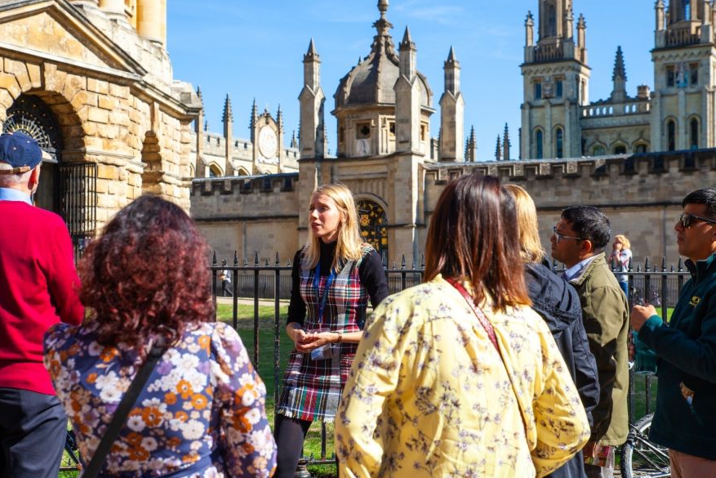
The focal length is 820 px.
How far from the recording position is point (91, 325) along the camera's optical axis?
207 centimetres

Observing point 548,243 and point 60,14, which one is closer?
point 60,14

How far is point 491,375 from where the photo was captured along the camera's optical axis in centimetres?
223

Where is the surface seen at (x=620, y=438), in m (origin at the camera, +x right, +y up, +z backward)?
(1.24, -0.94, -3.90)

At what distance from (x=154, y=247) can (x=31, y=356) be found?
1.29 metres

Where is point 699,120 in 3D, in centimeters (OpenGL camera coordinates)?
(2950, 1024, -7105)

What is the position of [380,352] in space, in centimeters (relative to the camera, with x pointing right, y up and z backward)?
(6, -30, -215)

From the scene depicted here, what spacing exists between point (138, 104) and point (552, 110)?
69374 mm

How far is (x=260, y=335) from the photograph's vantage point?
15728 mm

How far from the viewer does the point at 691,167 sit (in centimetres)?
2558

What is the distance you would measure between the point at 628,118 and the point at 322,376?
78.3m

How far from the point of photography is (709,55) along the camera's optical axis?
231ft

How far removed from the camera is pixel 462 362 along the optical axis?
2.19 meters

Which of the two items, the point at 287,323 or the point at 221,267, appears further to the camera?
the point at 221,267

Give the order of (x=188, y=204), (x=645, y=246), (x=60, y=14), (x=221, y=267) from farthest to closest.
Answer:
(x=645, y=246)
(x=188, y=204)
(x=60, y=14)
(x=221, y=267)

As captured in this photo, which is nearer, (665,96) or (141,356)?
(141,356)

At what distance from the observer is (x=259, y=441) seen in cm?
211

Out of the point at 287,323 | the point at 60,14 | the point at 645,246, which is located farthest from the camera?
the point at 645,246

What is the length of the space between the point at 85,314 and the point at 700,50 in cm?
7606

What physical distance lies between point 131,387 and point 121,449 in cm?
17

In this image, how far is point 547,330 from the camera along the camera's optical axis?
2.43 meters

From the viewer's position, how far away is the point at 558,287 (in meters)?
3.26

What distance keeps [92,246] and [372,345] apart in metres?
0.77
